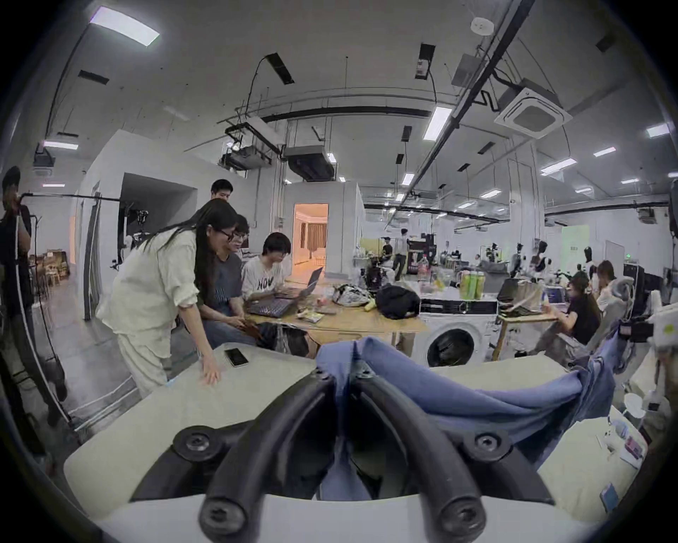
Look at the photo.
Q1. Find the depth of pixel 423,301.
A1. 113.5 cm

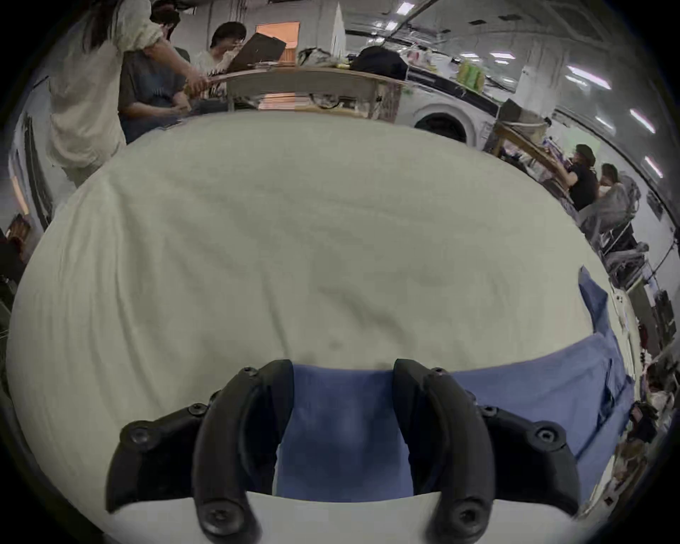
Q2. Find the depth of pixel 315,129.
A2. 37.0 cm

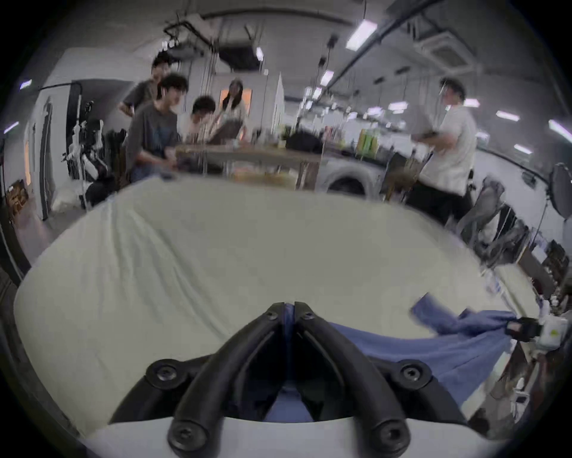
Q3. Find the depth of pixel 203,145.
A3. 88.8 cm

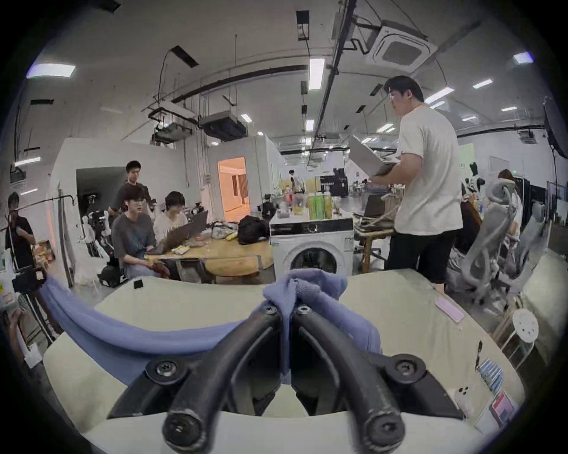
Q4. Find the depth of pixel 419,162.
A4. 58.0 cm

